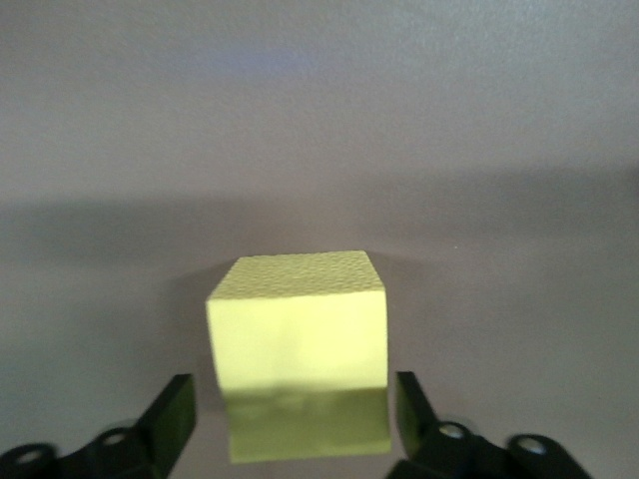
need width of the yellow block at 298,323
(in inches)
2.3 in
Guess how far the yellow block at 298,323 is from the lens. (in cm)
12.7 cm
